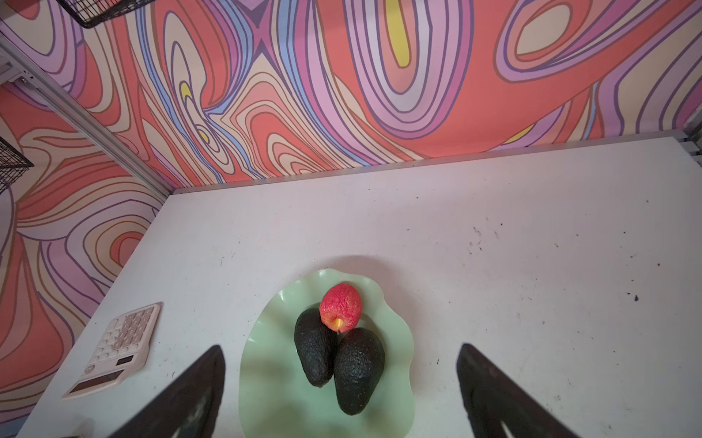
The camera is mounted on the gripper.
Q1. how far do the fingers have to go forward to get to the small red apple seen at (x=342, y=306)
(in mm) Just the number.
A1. 171

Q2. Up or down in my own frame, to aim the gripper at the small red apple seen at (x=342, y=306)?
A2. down

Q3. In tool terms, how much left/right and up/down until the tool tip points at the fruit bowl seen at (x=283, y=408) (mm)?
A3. 69 to the left and 272 down

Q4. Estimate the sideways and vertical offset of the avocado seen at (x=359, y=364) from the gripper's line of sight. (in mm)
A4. 29 to the right and 188 down

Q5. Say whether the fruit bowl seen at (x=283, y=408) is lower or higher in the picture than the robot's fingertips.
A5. Lower.

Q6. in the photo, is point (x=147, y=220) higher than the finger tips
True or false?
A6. True.

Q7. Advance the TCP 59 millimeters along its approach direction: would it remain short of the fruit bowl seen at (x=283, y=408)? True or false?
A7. True.

